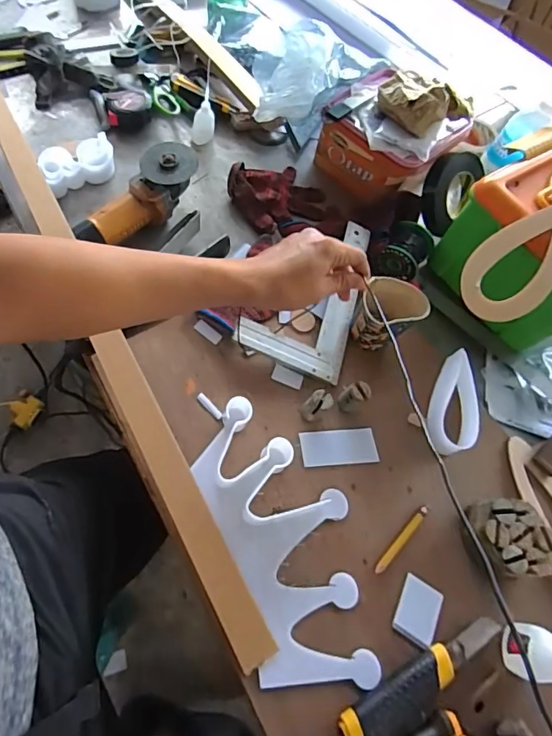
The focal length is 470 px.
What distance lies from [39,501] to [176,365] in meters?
0.213

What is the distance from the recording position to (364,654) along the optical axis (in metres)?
0.555

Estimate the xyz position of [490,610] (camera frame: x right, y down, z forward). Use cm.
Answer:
(20.7, 22.9, 59.6)

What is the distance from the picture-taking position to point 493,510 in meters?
0.591

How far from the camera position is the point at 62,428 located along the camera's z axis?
1.226 meters

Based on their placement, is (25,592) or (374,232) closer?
(25,592)

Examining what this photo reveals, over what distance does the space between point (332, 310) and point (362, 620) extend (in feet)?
1.129

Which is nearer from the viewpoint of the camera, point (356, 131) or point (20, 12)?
point (356, 131)

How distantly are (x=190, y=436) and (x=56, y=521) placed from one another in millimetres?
169

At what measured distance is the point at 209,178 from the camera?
746 millimetres

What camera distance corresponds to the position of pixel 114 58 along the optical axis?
2.543ft

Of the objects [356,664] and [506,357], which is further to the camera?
[506,357]

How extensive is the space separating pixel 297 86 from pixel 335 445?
50.7 cm

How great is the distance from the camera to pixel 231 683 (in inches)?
47.52

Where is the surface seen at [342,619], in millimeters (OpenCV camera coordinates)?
(55, 235, 562)

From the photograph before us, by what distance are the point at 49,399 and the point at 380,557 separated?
0.969 m

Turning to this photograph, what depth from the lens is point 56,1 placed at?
2.656ft

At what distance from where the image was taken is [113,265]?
0.375 metres

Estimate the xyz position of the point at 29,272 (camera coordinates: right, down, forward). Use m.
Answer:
(-0.190, -0.076, 0.326)

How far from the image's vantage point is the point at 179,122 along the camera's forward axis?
779 millimetres

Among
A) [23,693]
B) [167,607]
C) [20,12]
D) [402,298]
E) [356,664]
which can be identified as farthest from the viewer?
[167,607]

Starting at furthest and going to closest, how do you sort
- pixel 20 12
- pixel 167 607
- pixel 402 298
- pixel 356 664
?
1. pixel 167 607
2. pixel 20 12
3. pixel 402 298
4. pixel 356 664

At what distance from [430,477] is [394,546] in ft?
0.298
